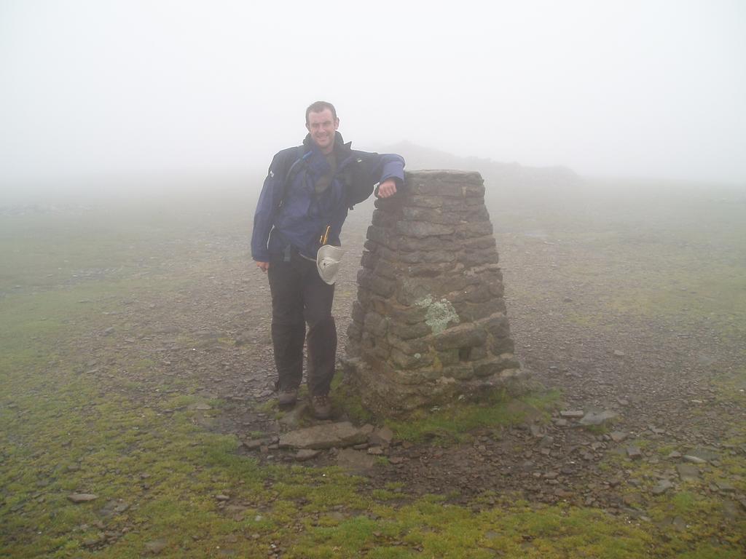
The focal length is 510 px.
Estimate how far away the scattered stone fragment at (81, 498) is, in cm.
453.9
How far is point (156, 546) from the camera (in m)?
3.93
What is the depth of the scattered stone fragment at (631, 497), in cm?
446.1
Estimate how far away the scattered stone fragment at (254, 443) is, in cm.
559.0
